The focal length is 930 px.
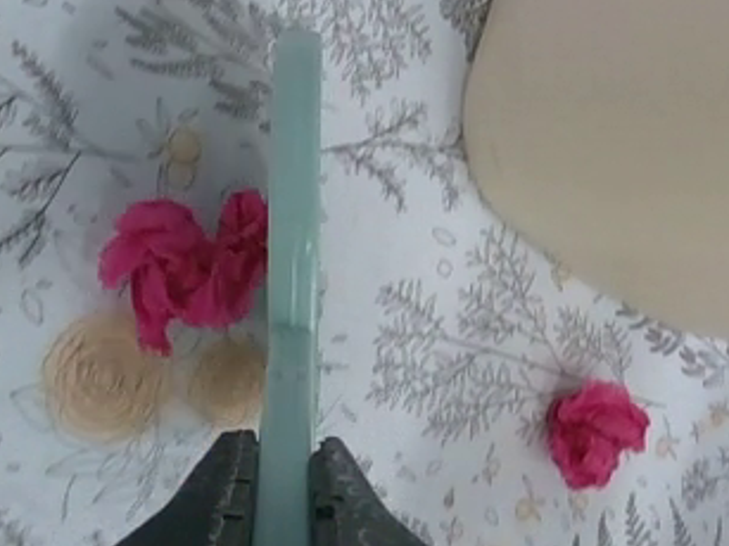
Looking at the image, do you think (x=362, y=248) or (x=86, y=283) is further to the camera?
(x=362, y=248)

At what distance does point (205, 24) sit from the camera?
277mm

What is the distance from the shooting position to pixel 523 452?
1.208ft

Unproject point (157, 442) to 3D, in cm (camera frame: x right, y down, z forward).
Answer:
(-6.3, 5.1, 27.3)

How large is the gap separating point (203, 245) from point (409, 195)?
8.9 cm

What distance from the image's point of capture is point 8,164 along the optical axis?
0.800 ft

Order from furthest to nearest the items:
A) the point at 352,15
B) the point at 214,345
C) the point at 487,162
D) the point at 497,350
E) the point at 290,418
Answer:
the point at 497,350 > the point at 487,162 > the point at 352,15 > the point at 214,345 > the point at 290,418

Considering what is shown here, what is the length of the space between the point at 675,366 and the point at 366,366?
17.3 cm

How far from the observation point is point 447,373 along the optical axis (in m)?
0.342

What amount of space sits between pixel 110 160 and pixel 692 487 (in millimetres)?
315

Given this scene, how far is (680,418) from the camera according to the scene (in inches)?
16.84

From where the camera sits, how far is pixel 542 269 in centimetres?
36.9

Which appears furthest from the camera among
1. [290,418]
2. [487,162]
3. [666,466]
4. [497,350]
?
[666,466]

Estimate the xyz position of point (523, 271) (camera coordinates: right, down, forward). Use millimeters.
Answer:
(60, 0, 362)

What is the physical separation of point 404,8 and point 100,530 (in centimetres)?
19.7

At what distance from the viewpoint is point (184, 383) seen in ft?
0.912

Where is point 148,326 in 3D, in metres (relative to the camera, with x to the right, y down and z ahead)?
(-0.062, 0.015, 0.262)

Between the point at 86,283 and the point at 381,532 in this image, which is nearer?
the point at 381,532

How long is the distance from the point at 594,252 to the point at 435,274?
0.055 metres

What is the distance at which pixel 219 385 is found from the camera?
0.285m

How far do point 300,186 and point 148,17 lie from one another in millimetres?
118

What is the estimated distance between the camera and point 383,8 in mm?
316
